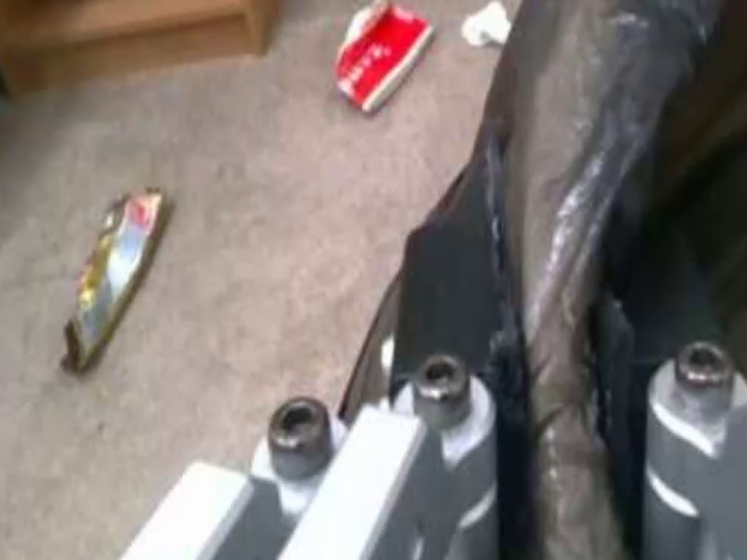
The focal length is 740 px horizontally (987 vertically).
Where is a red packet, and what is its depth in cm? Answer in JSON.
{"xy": [382, 51], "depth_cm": 100.9}
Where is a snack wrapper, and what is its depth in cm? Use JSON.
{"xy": [113, 279], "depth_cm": 81.0}
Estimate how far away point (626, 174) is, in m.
0.116
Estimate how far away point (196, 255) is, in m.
0.850
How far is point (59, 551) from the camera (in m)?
0.635
